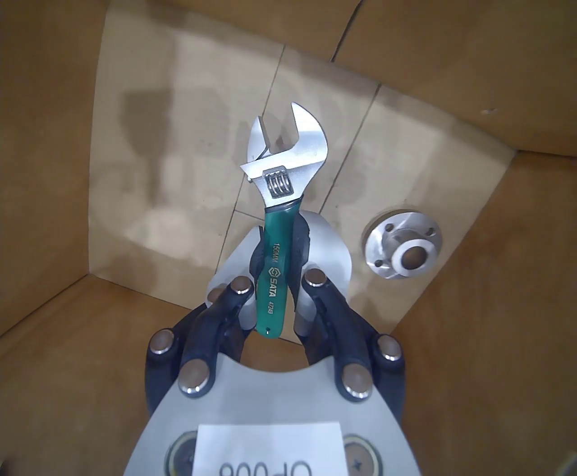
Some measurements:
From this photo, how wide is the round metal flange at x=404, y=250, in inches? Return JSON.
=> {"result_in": 2.3}
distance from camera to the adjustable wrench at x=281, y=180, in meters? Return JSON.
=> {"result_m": 0.113}
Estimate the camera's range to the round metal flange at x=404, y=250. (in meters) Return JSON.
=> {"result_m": 0.150}
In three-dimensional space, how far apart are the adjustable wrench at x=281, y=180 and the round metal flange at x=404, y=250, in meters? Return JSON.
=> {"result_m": 0.103}
